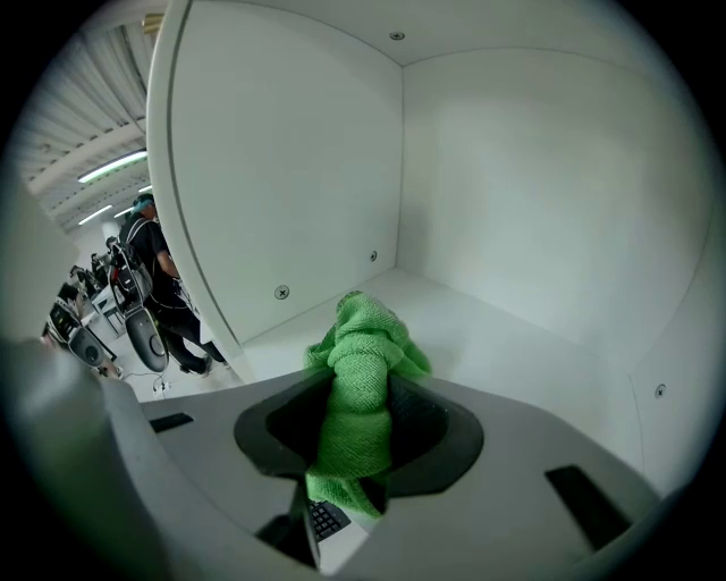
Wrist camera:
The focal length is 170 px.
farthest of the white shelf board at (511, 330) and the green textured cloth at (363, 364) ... white shelf board
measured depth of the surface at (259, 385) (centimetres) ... 7.0
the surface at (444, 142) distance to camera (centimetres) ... 15.8
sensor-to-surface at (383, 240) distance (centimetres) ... 23.5
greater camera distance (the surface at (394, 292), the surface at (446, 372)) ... surface at (394, 292)
